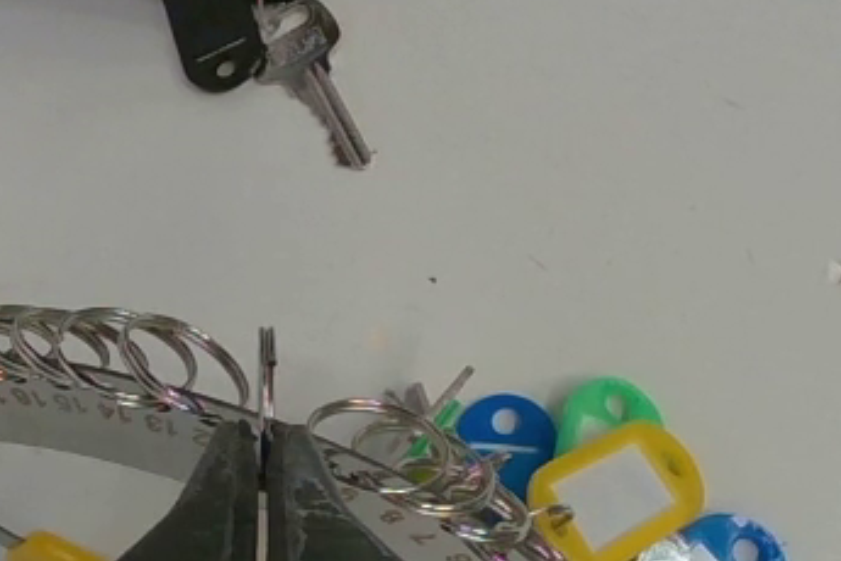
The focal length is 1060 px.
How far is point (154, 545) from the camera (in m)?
0.099
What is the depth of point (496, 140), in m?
0.249
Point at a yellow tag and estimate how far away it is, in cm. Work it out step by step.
Location: (625, 476)
Edges: (587, 445), (648, 544)
Size in the image = sqrt((648 - 587)^2 + (544 - 445)^2) = 116 px
True size: about 2.2 cm
Depth = focal length * true size / size in the image = 1060 * 2.2 / 116 = 20.1 cm
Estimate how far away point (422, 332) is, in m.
0.238
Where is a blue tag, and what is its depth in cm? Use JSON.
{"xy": [747, 550], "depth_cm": 20.5}
